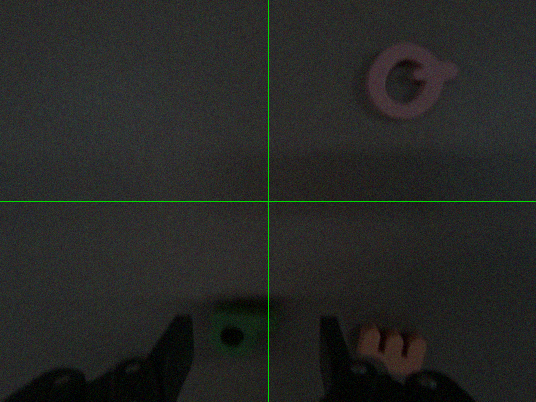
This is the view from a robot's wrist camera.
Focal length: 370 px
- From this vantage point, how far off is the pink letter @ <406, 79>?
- ~17 centimeters
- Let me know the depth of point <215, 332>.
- ~18 centimeters
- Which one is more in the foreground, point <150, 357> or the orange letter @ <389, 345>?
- point <150, 357>
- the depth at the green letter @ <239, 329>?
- ~19 centimeters
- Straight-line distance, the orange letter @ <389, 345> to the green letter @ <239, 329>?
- ~8 centimeters
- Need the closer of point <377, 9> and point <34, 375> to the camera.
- point <377, 9>
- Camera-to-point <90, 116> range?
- ~17 centimeters
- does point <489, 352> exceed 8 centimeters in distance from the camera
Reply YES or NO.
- YES
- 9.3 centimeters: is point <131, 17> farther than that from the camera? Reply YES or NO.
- YES
